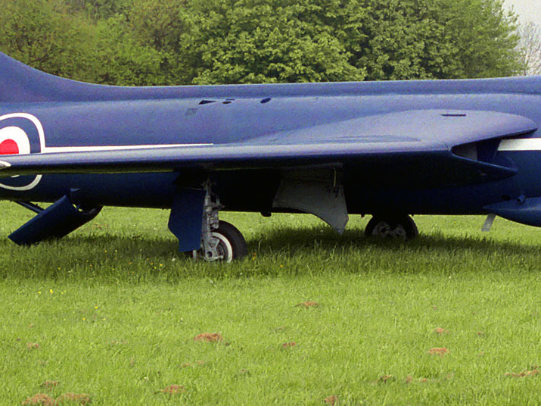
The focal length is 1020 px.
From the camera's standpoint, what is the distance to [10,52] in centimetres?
4625

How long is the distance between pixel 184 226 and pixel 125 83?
48929mm

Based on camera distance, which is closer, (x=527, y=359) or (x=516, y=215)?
(x=527, y=359)

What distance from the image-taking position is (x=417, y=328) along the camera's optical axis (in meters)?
8.30

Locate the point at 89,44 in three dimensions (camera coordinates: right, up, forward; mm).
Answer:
(-9521, 8411, 54875)

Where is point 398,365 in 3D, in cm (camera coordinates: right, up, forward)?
(88, -111, 693)

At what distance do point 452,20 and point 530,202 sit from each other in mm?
49989

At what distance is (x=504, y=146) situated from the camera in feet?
42.2

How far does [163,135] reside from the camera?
14.1 meters

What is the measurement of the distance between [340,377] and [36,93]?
32.8 feet

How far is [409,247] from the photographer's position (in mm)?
14473

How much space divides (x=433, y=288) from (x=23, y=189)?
7.07 m

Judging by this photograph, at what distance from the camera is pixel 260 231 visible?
17367 millimetres

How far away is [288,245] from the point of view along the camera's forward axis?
48.7 feet

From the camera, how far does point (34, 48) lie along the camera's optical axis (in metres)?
46.5

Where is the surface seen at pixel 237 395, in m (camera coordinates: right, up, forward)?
(-0.19, -1.16, 6.23)

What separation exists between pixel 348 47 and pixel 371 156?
46159mm

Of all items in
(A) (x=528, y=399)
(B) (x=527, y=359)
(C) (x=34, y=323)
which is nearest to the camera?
(A) (x=528, y=399)

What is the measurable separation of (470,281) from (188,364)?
188 inches

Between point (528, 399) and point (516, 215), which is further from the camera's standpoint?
point (516, 215)

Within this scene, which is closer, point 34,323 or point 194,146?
point 34,323

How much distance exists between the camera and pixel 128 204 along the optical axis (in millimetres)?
14812

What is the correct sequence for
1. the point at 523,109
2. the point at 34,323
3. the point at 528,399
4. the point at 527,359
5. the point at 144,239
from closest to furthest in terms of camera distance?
the point at 528,399 → the point at 527,359 → the point at 34,323 → the point at 523,109 → the point at 144,239
